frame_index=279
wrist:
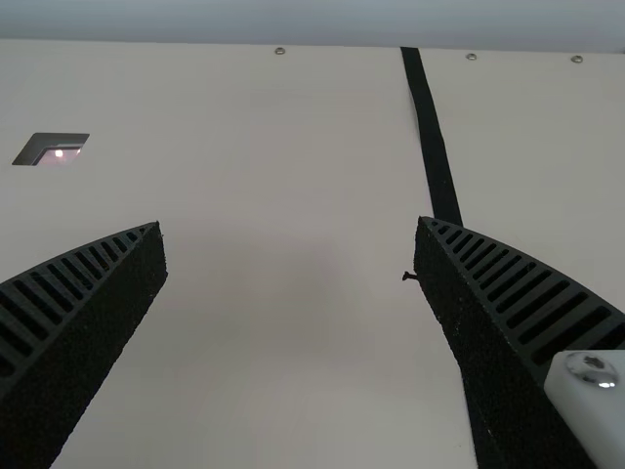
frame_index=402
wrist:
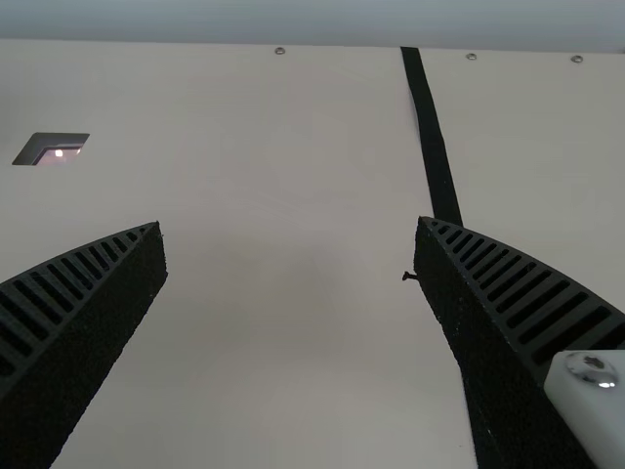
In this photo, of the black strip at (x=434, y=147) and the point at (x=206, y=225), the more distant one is the black strip at (x=434, y=147).
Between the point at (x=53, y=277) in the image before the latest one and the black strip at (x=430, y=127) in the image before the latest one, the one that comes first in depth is the point at (x=53, y=277) in the image before the latest one.
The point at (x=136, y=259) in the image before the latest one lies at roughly 10.4 cm from the camera.
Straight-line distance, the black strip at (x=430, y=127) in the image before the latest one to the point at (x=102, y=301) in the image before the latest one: 39.8 cm.
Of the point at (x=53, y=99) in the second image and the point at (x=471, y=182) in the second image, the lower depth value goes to the point at (x=471, y=182) in the second image.
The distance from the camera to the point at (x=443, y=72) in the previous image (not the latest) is 48.3 cm.
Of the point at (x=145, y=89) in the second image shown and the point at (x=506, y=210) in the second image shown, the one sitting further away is the point at (x=145, y=89) in the second image shown.
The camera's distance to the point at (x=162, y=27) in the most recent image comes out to 54.3 cm.
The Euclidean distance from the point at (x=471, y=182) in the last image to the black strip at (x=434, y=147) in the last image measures 5.7 cm.
